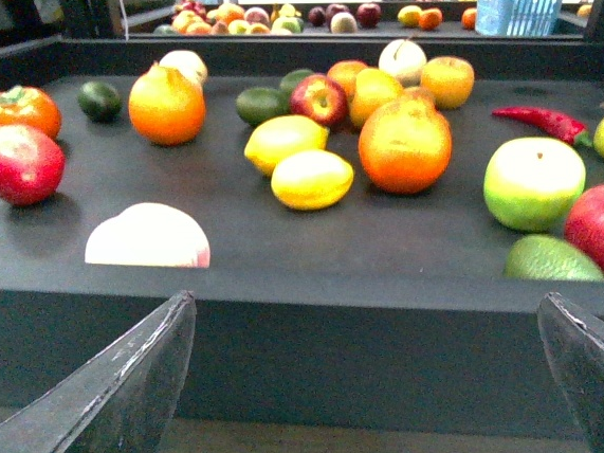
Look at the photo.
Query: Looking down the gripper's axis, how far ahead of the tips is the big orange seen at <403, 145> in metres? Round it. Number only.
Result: 0.30
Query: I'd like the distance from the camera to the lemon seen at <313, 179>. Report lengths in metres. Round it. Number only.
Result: 0.40
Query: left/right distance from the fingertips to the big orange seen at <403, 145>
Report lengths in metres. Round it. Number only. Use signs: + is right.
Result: +0.06
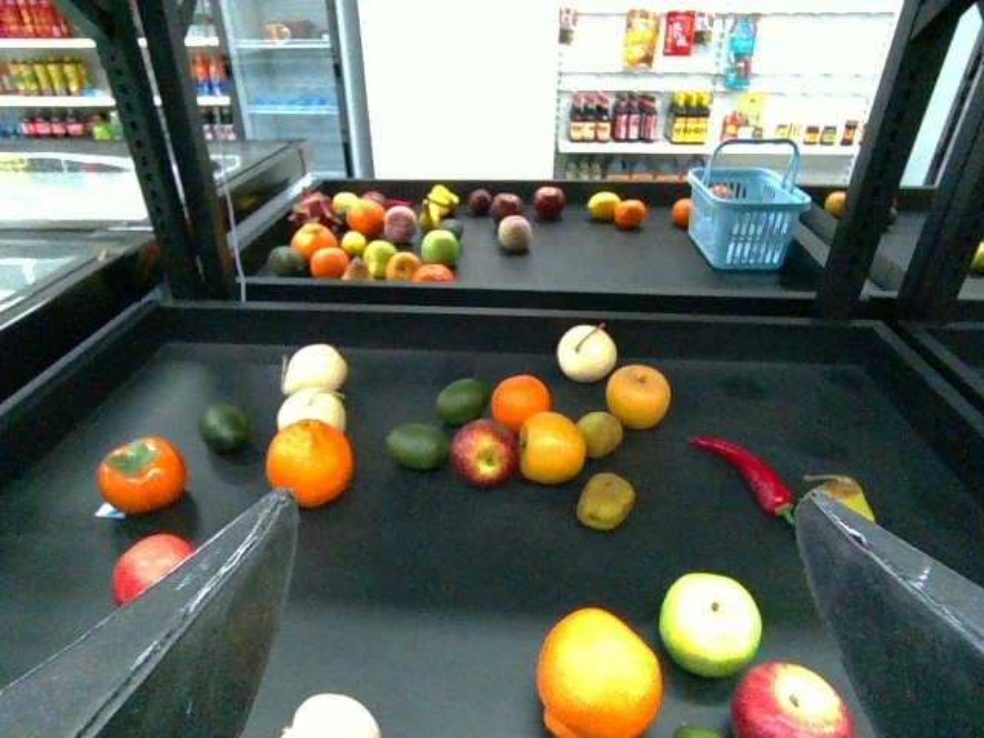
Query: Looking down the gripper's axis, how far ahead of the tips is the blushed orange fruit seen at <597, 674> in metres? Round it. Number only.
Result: 0.21
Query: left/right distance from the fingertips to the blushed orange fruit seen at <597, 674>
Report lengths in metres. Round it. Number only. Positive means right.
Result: +0.07
